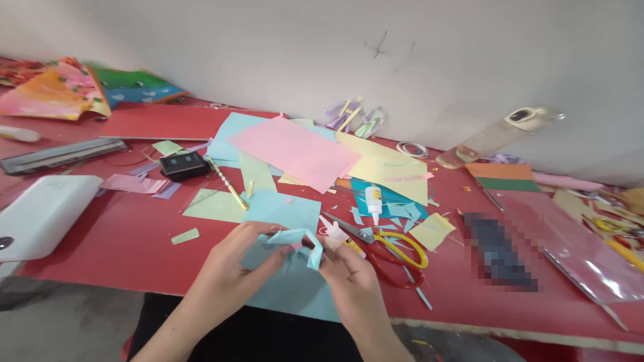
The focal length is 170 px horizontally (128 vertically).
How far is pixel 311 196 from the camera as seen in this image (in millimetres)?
336

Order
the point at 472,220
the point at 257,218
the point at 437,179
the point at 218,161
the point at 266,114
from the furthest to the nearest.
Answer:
1. the point at 437,179
2. the point at 266,114
3. the point at 472,220
4. the point at 218,161
5. the point at 257,218

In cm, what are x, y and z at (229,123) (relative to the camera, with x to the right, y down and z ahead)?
(-23.1, -19.2, 38.1)

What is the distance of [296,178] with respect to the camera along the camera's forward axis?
0.351 m

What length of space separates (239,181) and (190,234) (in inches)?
5.45

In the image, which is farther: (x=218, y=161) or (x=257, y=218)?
(x=218, y=161)

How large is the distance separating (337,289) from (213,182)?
285 mm

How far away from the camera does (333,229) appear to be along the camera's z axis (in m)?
0.283

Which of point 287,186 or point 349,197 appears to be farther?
point 349,197

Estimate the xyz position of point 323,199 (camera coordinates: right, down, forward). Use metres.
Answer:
(0.000, 0.048, 0.341)

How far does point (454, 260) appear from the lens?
1.150 ft

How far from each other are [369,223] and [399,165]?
0.837 ft

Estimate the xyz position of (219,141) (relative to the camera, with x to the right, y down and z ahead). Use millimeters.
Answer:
(-234, -121, 343)

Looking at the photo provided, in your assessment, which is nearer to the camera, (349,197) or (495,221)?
(349,197)

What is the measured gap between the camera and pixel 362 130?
1.713 ft

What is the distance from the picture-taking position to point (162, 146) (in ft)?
0.992

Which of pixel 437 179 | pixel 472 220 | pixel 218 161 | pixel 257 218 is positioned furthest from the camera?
pixel 437 179

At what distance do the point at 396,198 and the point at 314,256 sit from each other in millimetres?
288

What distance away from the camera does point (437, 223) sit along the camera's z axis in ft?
1.301

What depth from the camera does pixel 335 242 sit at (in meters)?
0.212

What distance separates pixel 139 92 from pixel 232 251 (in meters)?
0.573

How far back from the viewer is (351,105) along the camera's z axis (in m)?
0.467

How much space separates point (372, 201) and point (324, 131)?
30.7 centimetres
